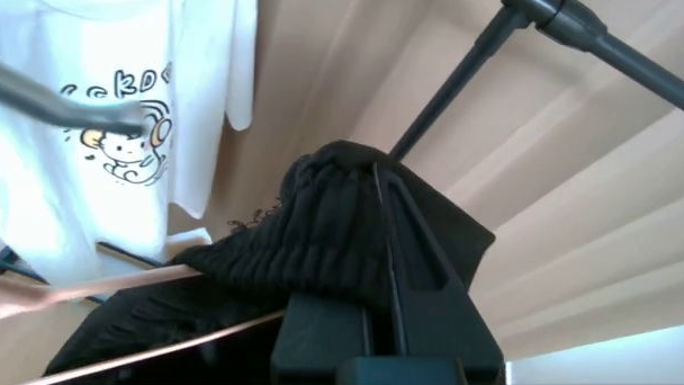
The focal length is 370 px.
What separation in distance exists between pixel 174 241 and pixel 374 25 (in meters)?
0.972

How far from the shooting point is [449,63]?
0.563 metres

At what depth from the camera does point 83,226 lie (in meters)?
0.672

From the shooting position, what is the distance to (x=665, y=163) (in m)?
0.611

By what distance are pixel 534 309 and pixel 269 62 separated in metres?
1.040

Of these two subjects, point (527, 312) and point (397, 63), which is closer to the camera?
point (397, 63)

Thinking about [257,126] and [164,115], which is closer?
[164,115]

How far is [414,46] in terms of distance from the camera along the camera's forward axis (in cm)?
56.6

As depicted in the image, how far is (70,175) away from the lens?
569 mm

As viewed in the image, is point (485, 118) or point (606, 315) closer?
point (485, 118)

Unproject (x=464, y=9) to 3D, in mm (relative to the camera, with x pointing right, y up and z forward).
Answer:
(171, 255, 504)

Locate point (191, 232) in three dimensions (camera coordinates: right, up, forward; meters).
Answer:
(-0.504, -0.134, 1.211)

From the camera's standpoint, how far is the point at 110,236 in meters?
0.806

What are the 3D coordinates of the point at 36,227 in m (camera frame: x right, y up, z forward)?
(-0.464, -0.054, 0.536)

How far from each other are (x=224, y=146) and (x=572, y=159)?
697 mm

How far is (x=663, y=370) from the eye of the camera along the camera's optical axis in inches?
36.97

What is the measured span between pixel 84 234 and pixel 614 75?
3.094 feet

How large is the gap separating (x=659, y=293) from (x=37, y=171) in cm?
128.8

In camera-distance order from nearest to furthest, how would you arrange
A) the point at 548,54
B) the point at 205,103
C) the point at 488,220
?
the point at 548,54 < the point at 205,103 < the point at 488,220

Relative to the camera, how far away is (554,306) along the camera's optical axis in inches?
41.92

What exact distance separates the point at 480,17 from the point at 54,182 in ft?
2.125

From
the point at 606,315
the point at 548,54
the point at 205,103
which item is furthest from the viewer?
the point at 606,315

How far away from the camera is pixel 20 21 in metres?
0.342
